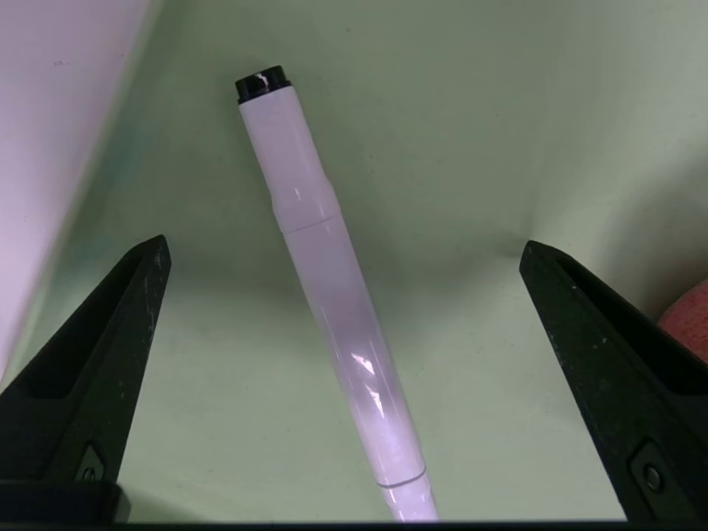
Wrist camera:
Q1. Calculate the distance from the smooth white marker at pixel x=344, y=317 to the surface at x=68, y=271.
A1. That's roughly 7.7cm.

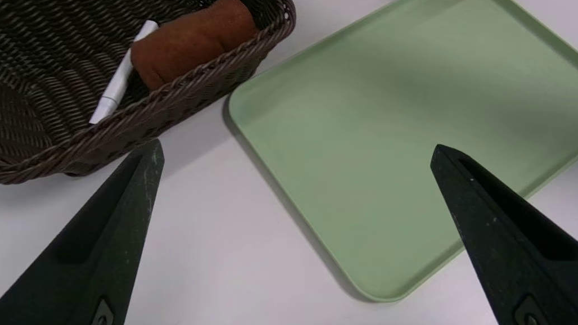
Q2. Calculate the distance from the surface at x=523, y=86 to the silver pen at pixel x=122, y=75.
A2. That's roughly 44.5cm.

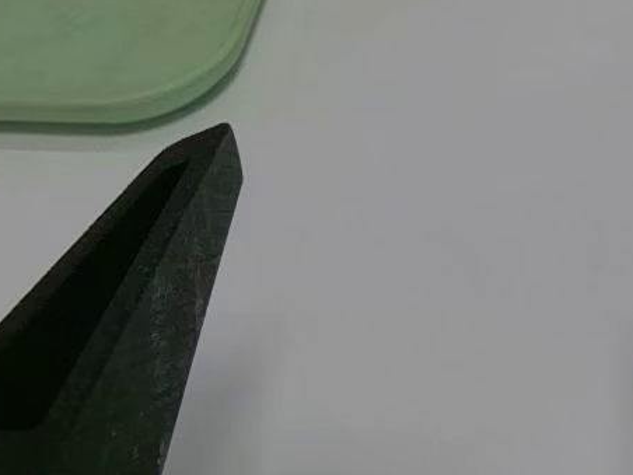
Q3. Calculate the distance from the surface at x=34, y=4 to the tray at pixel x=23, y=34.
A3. That's roughly 1.5cm.

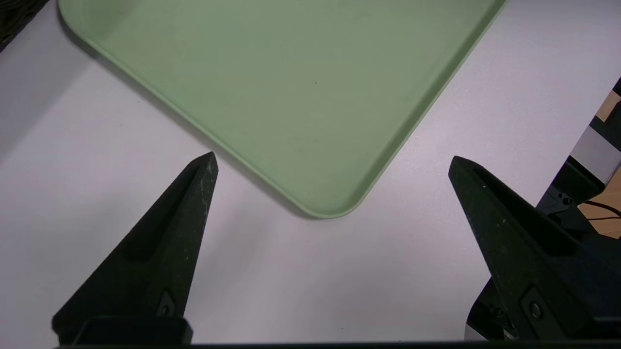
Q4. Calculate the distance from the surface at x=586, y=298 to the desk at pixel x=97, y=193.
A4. That's roughly 26.9cm.

